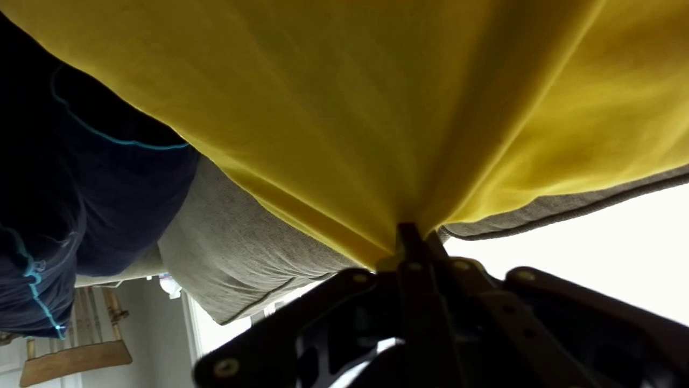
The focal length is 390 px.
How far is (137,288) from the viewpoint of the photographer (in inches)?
90.14

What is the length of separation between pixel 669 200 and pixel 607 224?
0.289 feet

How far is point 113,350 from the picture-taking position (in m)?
2.077

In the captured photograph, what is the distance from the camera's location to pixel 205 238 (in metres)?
0.640

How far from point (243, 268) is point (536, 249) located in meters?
0.520

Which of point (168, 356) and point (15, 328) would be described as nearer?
point (15, 328)

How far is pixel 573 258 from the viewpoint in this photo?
2.218 ft

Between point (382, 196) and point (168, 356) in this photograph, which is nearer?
point (382, 196)

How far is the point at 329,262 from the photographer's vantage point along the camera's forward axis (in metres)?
0.525

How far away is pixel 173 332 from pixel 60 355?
0.570 meters

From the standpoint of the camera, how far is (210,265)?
0.704m

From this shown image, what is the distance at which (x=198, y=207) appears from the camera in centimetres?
58.7

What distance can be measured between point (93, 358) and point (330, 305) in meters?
2.480

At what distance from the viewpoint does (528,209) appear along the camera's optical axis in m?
0.378

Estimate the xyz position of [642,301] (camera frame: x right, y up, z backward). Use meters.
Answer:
(0.453, -0.161, -0.607)

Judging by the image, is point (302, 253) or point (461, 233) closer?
point (461, 233)

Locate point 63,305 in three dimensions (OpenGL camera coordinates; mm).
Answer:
(-381, -146, -530)
